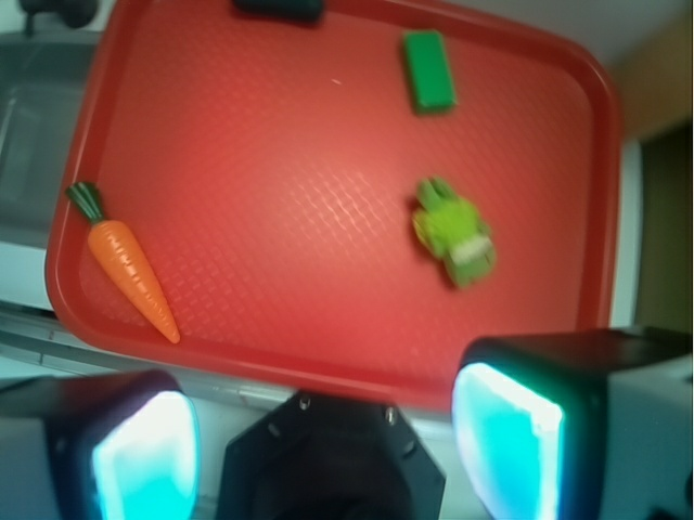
- the spot at <357, 178> camera depth: 10 inches
- distance between the spot at <357, 178> and the spot at <569, 303>: 7 inches
- the spot at <164, 139> depth estimate: 10 inches
- the spot at <225, 319> depth value: 10 inches
- camera-to-spot at <208, 488> distance: 9 inches
